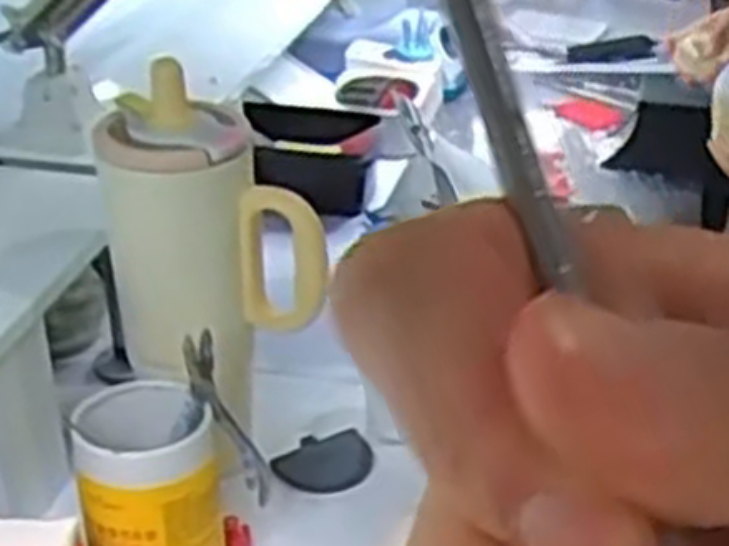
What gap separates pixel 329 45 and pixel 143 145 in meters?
0.76

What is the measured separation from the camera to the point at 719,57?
120.8 cm

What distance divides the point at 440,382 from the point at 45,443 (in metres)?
0.84

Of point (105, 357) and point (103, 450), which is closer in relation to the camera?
point (103, 450)

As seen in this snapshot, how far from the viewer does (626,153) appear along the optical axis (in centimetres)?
137.8

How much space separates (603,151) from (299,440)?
607mm

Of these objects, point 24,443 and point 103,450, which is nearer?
point 103,450

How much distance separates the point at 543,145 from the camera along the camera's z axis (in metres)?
1.45

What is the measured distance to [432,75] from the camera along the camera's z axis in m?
1.49

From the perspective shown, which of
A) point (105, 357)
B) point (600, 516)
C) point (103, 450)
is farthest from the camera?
point (105, 357)

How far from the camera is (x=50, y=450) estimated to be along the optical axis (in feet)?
3.06

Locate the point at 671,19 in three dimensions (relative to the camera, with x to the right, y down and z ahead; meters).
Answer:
(0.435, -0.359, 1.810)

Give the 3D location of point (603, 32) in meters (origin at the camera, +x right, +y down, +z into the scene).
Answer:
(0.326, -0.326, 1.745)

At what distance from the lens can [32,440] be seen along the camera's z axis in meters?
0.92

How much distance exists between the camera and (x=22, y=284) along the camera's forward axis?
0.84 meters

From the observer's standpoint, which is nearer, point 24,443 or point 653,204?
point 24,443

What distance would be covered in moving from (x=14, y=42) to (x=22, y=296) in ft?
0.83

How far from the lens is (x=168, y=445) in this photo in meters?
0.78

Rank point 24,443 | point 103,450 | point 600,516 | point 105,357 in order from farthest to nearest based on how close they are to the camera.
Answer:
point 105,357 → point 24,443 → point 103,450 → point 600,516

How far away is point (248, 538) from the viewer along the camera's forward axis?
0.86 metres

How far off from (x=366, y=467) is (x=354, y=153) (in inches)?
18.44

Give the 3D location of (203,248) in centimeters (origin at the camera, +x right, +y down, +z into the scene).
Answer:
(-10.0, -1.5, 83.2)

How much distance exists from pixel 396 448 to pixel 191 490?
22.5cm
